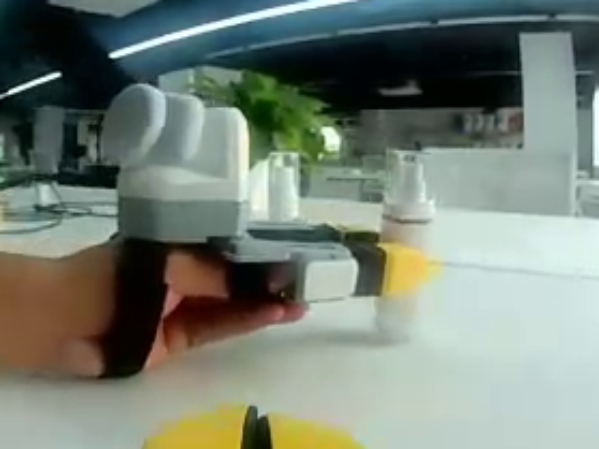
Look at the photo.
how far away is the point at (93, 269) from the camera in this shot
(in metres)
0.21 metres
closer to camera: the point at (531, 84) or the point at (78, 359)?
the point at (78, 359)
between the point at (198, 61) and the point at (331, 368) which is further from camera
the point at (198, 61)
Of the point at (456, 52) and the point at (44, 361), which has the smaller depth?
the point at (44, 361)
